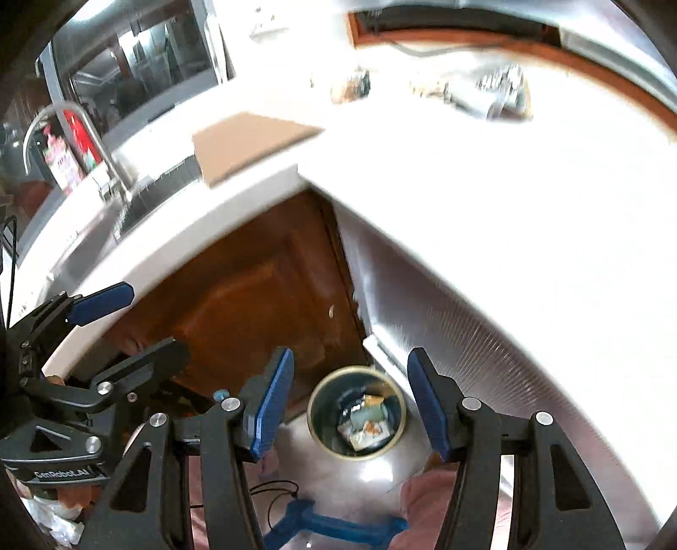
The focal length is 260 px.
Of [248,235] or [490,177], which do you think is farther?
[248,235]

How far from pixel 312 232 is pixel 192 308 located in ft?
0.607

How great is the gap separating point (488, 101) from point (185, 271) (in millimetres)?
429

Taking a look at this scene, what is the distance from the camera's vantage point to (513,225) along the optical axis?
149 millimetres

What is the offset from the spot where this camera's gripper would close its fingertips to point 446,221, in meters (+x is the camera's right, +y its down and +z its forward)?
(0.065, -0.081, 0.031)

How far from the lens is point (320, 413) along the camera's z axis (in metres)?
0.610

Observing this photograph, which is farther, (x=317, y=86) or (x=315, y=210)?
(x=317, y=86)

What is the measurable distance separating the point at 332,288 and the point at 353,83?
34.9 centimetres

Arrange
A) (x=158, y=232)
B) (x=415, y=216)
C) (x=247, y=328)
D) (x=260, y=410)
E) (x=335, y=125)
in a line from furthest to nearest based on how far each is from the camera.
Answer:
(x=247, y=328) → (x=335, y=125) → (x=158, y=232) → (x=415, y=216) → (x=260, y=410)

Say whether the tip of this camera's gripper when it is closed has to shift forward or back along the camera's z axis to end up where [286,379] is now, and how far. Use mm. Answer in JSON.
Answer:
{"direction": "back", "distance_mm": 30}

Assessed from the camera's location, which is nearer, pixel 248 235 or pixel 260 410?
pixel 260 410

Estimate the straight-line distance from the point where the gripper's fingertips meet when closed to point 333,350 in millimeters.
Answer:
471

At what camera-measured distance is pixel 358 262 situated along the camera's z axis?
30.8cm

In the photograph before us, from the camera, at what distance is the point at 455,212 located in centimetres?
16.3

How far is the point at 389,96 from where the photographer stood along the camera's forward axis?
333 millimetres

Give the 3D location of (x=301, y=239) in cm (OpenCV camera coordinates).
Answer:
(-5.7, -6.2, 32.0)

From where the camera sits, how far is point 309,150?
244 mm

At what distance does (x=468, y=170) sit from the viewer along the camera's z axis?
18.9 cm

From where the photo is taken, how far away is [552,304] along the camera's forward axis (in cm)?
11.5

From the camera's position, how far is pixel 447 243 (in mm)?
149

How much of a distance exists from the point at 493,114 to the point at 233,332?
491 mm

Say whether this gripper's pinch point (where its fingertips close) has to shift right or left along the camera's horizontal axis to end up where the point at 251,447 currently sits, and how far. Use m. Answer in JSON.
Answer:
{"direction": "left", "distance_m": 0.028}

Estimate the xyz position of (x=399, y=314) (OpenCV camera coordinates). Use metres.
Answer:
(0.062, 0.029, 0.299)

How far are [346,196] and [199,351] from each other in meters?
0.325

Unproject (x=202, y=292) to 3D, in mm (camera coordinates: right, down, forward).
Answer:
(-177, 4, 284)

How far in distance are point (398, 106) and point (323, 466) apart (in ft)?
2.768

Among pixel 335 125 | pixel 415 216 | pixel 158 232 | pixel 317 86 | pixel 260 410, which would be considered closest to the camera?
pixel 260 410
